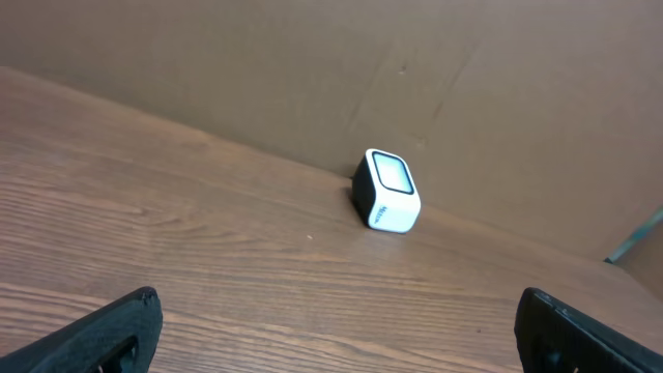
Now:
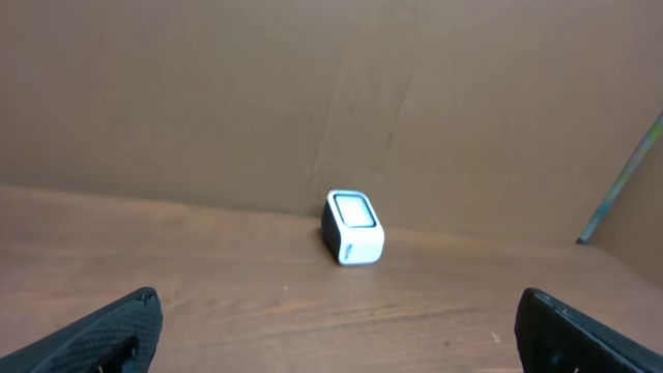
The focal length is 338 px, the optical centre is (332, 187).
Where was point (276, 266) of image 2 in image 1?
[300, 214]
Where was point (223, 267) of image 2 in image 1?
[243, 202]
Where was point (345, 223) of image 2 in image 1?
[382, 182]
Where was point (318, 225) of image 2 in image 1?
[348, 184]
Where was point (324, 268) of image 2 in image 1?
[351, 227]
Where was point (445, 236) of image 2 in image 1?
[475, 225]
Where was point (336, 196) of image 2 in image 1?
[374, 153]
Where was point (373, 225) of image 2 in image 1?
[410, 192]
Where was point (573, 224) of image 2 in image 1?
[606, 240]
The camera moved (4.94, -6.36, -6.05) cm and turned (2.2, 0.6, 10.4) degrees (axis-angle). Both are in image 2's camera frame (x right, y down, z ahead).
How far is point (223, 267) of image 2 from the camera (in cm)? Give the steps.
Match in image 1: (243, 202)
Lens distortion: small
With the camera's turn undone = (243, 202) rotated by (-2.2, -0.6, -10.4) degrees = (244, 231)
Disparity in y = 231 - 267 = -36 px
Pixels from centre = 231 - 187 = 44 px
Depth = (focal length * move down - pixels from centre * move ahead) / disparity = (338 * (-6.36) - 44 * (-6.05)) / (-36) = (-2149.68 - (-266.2)) / (-36) = -1883.48 / (-36) = 52.3 cm
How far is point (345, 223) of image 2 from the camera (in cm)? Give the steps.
Match in image 1: (382, 182)
Lens distortion: small
With the camera's turn undone = (382, 182) rotated by (-2.2, -0.6, -10.4) degrees = (378, 186)
Disparity in y = 186 - 223 = -37 px
Pixels from centre = 186 - 187 = -1 px
Depth = (focal length * move down - pixels from centre * move ahead) / disparity = (338 * (-6.36) - (-1) * (-6.05)) / (-37) = (-2149.68 - 6.05) / (-37) = -2155.73 / (-37) = 58.3 cm
